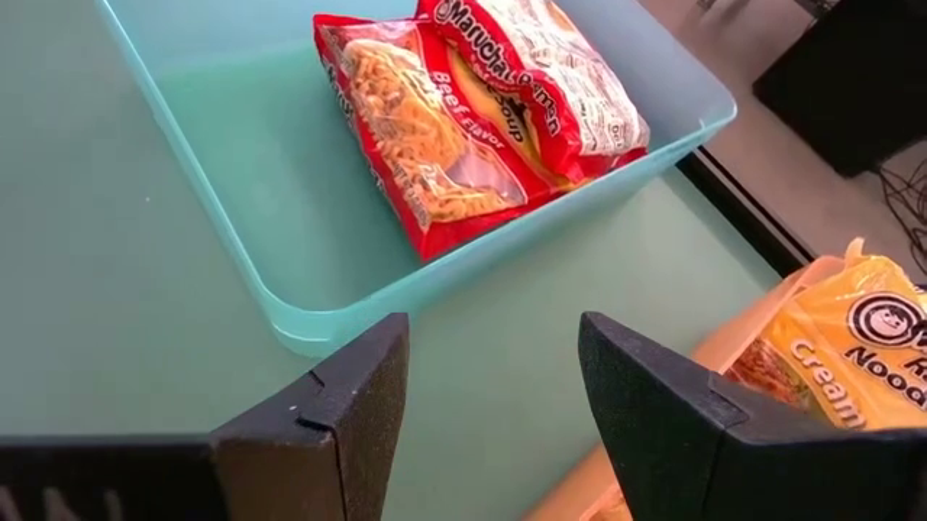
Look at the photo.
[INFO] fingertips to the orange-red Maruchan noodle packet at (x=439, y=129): left: 2.1 cm, up: 3.6 cm, forward: 12.5 cm
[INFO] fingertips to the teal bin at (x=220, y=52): left: 13.8 cm, up: 7.2 cm, forward: 17.5 cm
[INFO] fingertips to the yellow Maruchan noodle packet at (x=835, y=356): right: 14.2 cm, down: 4.8 cm, forward: 7.1 cm
